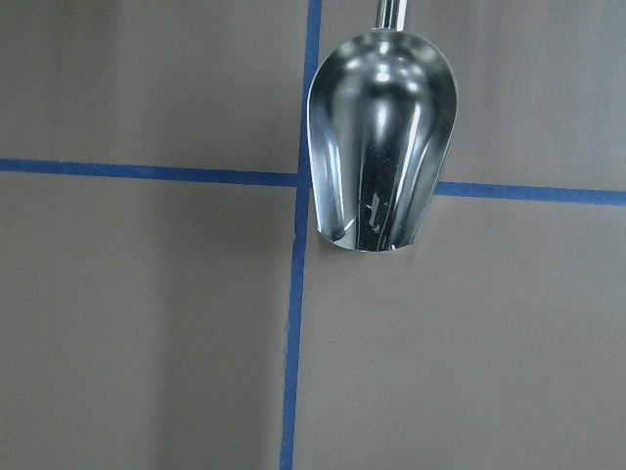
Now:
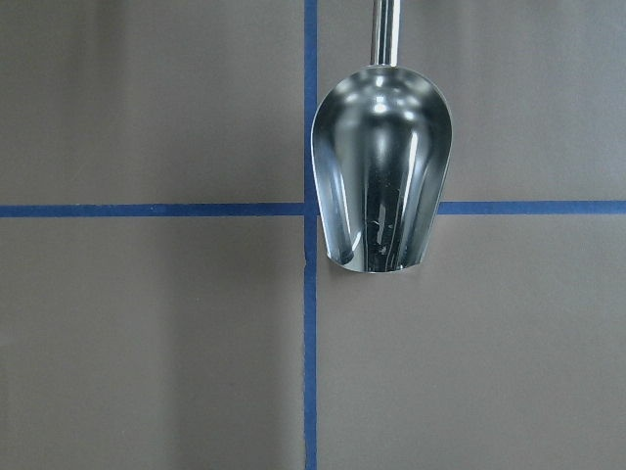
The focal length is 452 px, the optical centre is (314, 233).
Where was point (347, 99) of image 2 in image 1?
[349, 65]
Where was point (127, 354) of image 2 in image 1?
[106, 320]
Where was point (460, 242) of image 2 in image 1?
[457, 225]
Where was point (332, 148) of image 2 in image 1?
[329, 116]
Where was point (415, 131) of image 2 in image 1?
[418, 104]
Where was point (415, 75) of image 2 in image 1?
[422, 43]
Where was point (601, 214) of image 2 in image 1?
[606, 205]
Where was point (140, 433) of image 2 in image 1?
[115, 401]
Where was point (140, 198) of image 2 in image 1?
[127, 158]
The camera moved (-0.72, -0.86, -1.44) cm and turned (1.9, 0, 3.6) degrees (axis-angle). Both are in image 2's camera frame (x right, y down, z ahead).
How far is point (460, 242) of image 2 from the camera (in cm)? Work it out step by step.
Same point in image 1: (457, 225)
Lens distortion: small
Without the rotation = (457, 225) rotated by (-1.9, 0, -3.6) degrees = (457, 231)
Disparity in y = 231 - 242 = -11 px
Pixels from centre = 231 - 233 = -2 px
Depth = (focal length × move down - pixels from centre × move ahead) / disparity = (452 × (-0.86) - (-2) × (-1.44)) / (-11) = (-388.72 - 2.88) / (-11) = -391.6 / (-11) = 35.6 cm
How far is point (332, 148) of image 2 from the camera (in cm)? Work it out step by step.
Same point in image 1: (329, 116)
Lens distortion: small
Without the rotation = (329, 116) rotated by (-1.9, 0, -3.6) degrees = (322, 131)
Disparity in y = 131 - 148 = -17 px
Pixels from centre = 131 - 233 = -102 px
Depth = (focal length × move down - pixels from centre × move ahead) / disparity = (452 × (-0.86) - (-102) × (-1.44)) / (-17) = (-388.72 - 146.88) / (-17) = -535.6 / (-17) = 31.5 cm
